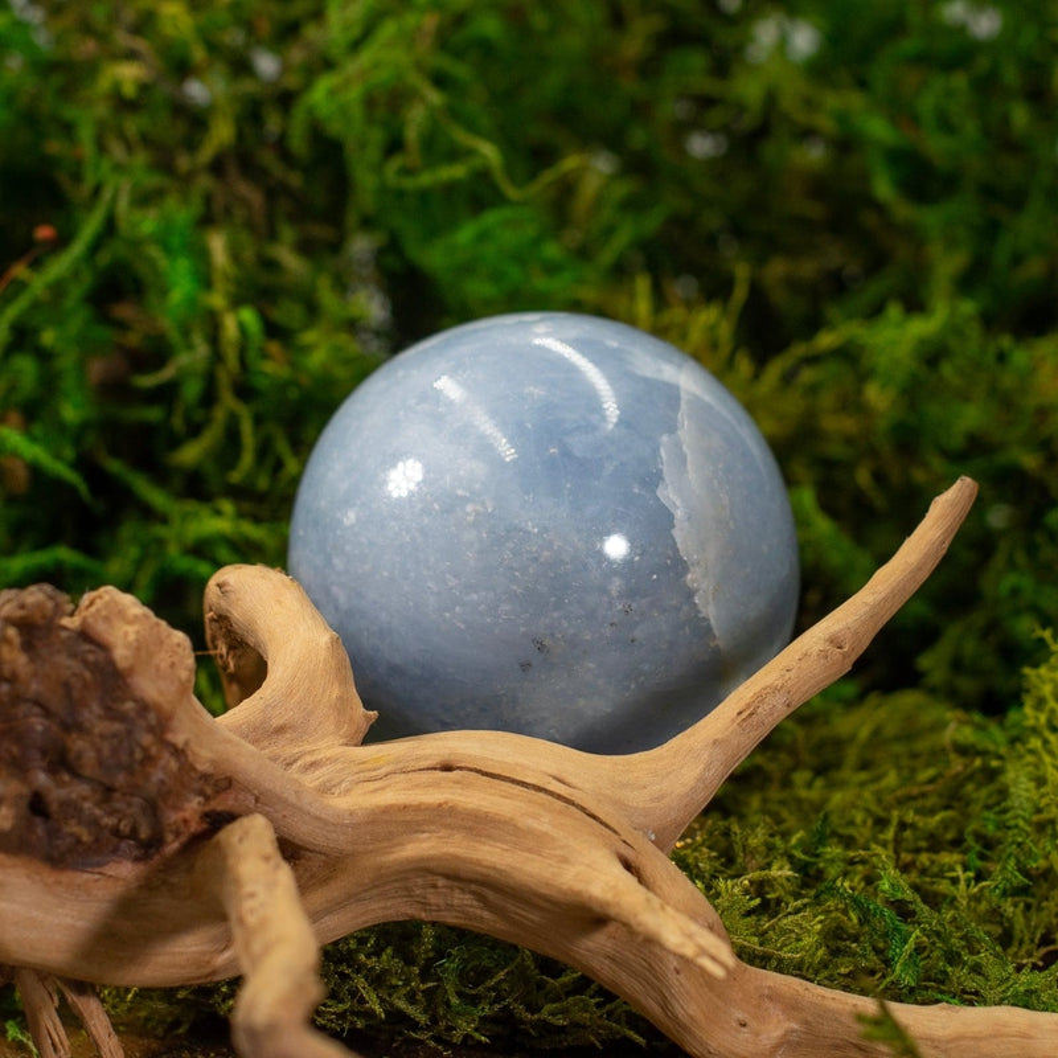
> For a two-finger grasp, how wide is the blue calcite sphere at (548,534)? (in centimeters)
around 6 centimeters
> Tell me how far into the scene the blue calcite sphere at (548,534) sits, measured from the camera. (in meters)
around 0.25 meters
